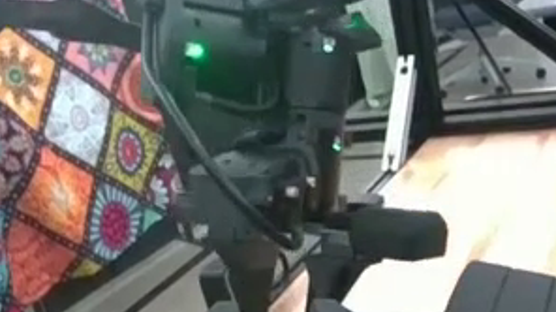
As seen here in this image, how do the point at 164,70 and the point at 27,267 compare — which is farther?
the point at 27,267

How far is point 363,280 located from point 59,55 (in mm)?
2216

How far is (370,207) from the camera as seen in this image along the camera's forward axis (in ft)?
1.221

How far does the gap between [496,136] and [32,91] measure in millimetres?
1971

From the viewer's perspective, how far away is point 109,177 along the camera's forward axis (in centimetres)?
260.3

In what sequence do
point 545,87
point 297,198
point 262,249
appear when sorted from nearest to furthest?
point 297,198 → point 262,249 → point 545,87

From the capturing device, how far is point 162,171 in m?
2.908

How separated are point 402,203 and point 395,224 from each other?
0.289m

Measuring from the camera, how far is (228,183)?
0.324 metres

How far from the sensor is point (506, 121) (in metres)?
0.765

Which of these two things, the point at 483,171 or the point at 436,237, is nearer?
the point at 436,237

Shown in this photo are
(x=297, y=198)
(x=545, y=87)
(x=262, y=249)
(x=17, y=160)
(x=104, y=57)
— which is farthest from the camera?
(x=104, y=57)

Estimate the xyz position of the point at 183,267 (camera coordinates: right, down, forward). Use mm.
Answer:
(-438, 514, 2746)

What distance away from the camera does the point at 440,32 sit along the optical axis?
81.7 cm

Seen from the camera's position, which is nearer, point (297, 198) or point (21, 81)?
point (297, 198)

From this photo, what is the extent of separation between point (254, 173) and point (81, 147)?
90.74 inches

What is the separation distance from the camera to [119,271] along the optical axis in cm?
261.1

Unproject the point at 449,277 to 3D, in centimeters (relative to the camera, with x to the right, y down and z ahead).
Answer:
(13.0, 9.4, 47.5)

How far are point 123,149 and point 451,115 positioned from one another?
6.840 feet

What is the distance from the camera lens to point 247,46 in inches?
13.98

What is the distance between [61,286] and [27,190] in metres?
0.418

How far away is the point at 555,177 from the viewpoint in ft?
1.996

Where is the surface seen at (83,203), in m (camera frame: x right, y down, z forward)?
(-0.806, 0.198, 2.455)
